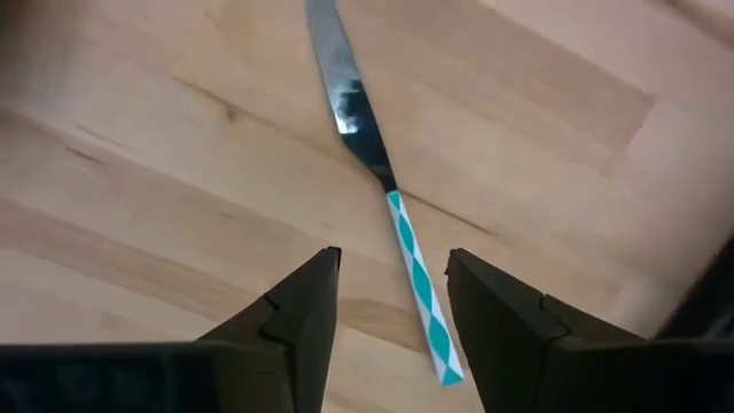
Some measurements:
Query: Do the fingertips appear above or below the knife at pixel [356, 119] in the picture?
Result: below
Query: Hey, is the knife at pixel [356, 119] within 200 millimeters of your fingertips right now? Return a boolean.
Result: true
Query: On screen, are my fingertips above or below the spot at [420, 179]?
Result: below
